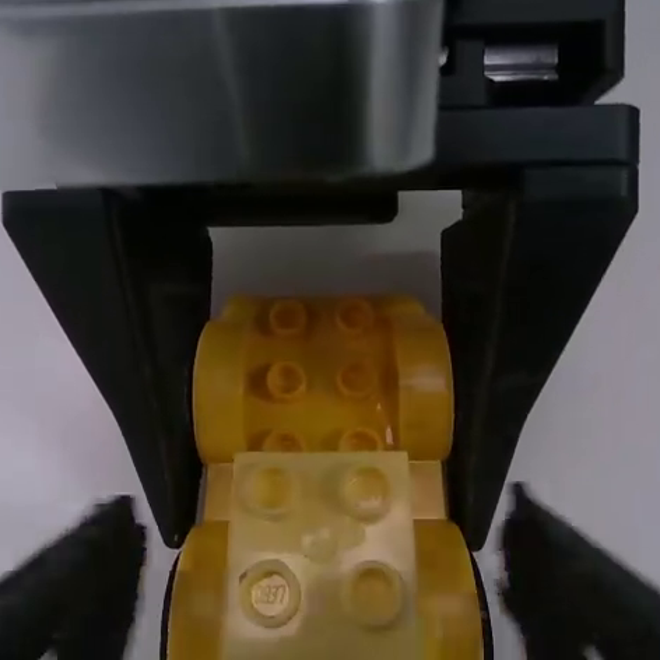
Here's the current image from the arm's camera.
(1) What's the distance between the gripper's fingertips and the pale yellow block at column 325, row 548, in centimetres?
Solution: 0.4 cm
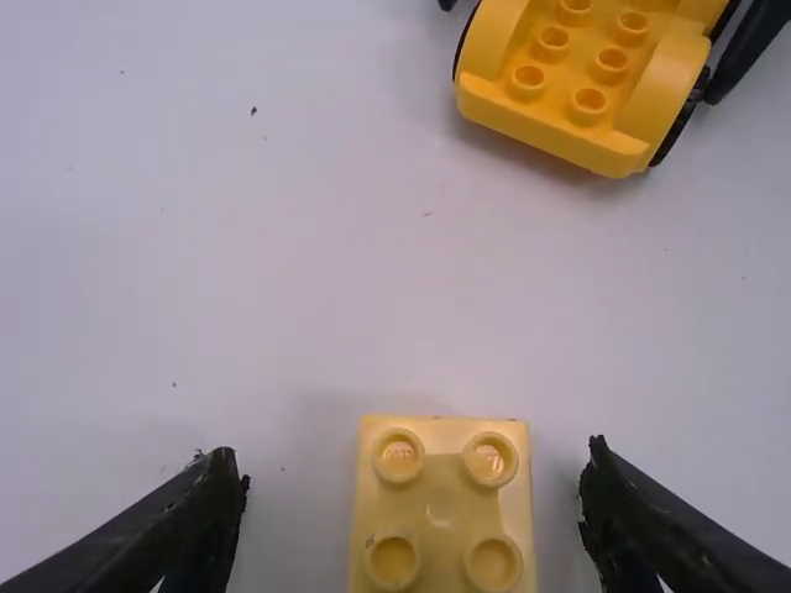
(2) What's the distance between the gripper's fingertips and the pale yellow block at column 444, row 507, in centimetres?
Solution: 1.2 cm
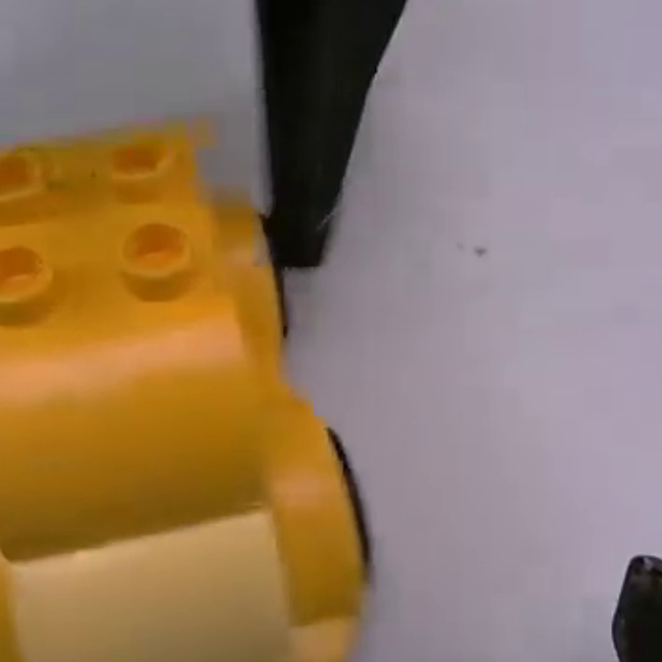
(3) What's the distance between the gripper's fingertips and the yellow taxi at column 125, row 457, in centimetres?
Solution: 2.9 cm
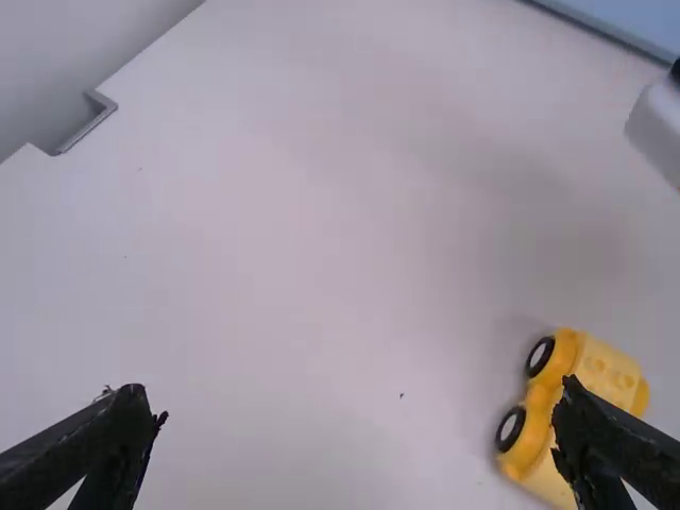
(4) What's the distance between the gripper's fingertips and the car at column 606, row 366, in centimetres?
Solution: 19.6 cm
